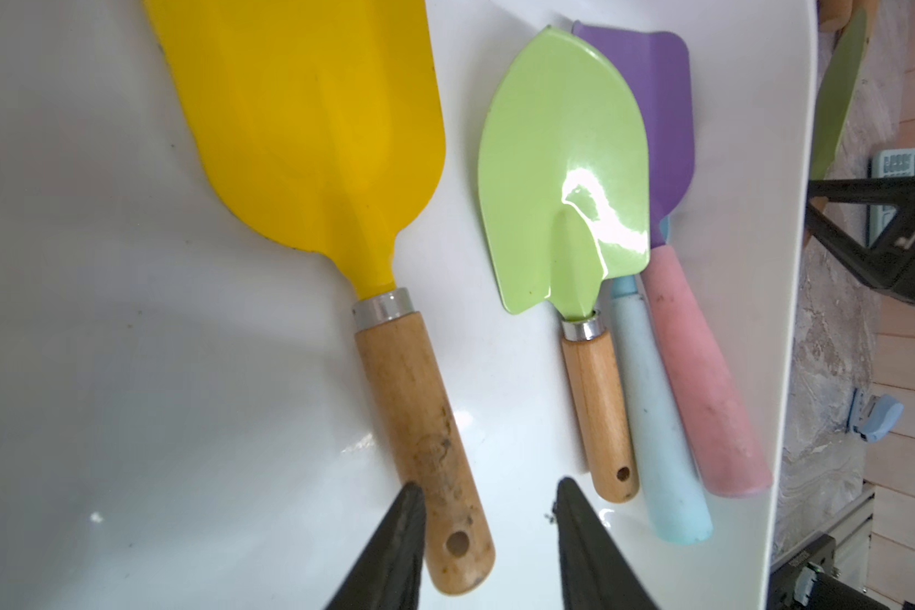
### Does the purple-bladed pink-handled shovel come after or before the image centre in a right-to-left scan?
before

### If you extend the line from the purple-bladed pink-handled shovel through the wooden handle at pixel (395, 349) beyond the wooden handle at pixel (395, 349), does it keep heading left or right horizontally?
left

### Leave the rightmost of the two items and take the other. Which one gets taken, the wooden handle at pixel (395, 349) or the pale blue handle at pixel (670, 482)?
the wooden handle

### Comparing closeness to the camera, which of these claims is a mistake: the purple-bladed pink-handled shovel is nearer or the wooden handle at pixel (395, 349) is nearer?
the purple-bladed pink-handled shovel is nearer

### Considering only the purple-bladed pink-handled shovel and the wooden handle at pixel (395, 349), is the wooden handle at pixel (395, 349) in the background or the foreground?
the foreground

